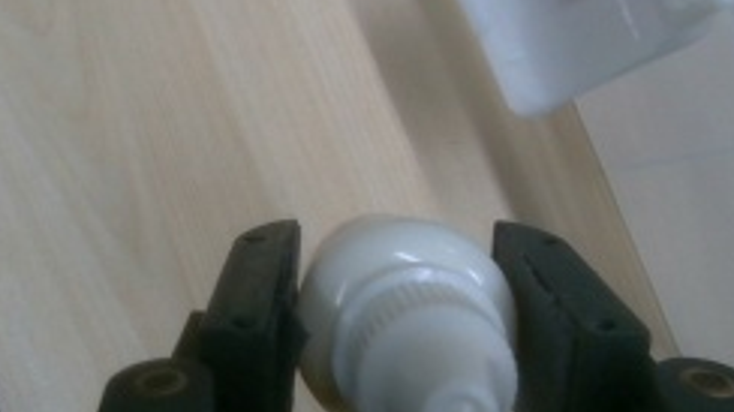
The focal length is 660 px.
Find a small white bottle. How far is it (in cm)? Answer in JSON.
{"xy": [407, 308], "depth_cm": 7.8}
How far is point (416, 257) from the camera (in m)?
0.087
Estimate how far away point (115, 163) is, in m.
0.213
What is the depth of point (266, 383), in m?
0.074
